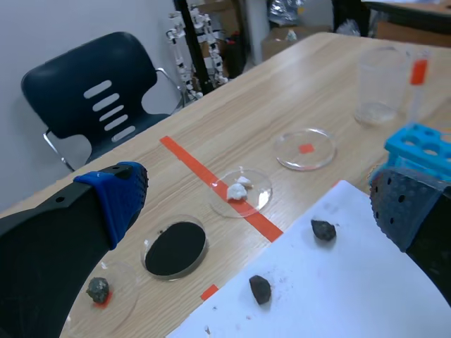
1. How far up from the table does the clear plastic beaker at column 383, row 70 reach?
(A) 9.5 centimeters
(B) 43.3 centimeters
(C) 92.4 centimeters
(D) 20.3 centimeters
(A) 9.5 centimeters
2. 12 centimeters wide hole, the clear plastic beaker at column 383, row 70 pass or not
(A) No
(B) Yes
(B) Yes
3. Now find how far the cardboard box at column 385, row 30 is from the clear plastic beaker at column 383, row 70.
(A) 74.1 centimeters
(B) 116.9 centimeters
(A) 74.1 centimeters
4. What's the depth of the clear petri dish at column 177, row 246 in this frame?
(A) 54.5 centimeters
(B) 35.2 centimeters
(B) 35.2 centimeters
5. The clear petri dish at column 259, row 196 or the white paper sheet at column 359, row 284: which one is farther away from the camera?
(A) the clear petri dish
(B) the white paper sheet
(A) the clear petri dish
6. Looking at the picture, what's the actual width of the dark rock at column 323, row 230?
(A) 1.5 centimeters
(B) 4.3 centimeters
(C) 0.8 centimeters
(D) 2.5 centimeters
(D) 2.5 centimeters
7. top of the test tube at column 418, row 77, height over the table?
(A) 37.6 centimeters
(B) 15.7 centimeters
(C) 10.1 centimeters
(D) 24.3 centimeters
(B) 15.7 centimeters
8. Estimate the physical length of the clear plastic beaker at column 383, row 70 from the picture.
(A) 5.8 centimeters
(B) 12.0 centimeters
(B) 12.0 centimeters
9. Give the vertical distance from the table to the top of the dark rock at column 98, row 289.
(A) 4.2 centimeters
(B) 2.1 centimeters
(B) 2.1 centimeters
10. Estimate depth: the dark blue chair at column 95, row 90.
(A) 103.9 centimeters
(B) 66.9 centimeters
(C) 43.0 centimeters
(A) 103.9 centimeters
